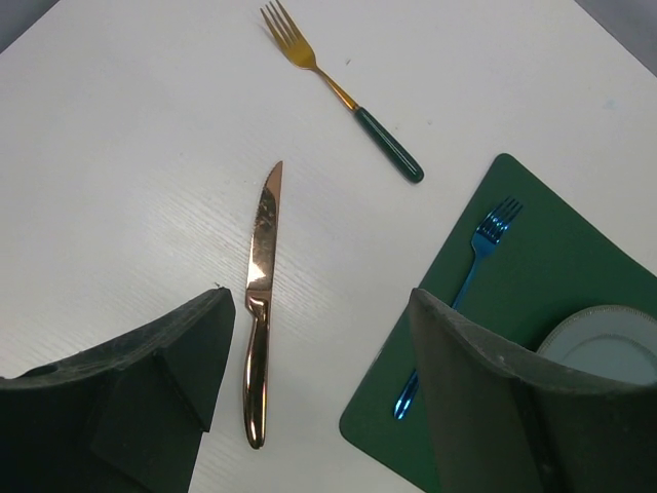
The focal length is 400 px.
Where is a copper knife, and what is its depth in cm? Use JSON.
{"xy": [263, 241], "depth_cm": 31.1}
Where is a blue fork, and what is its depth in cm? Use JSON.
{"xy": [494, 226], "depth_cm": 35.7}
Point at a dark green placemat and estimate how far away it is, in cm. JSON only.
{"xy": [552, 267], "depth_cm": 38.0}
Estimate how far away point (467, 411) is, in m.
0.08
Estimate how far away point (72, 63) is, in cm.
29.2
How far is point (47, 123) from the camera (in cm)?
28.3
